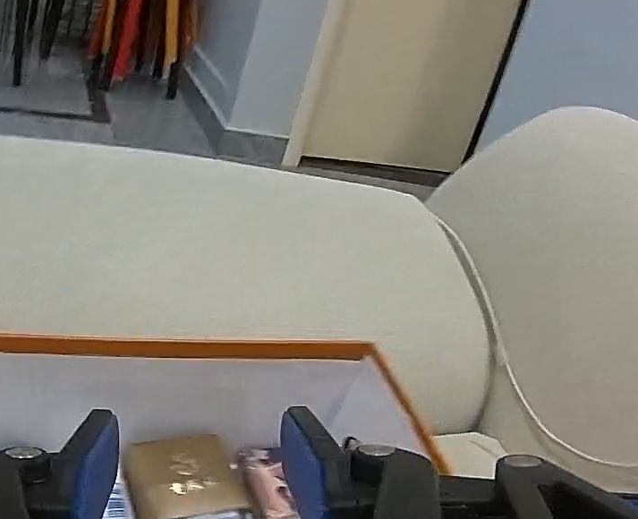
Depth to pixel (480, 360), please.
[a] 292.2cm
[b] 62.9cm
[c] 135.6cm

b

please estimate depth for pixel (226, 370)
[a] 18.3cm
[b] 80.4cm
[c] 168.4cm
[d] 38.3cm

d

Would you say pixel (276, 364) is behind pixel (153, 39), depth-wise, from the camera's view?
[a] Yes
[b] No

b

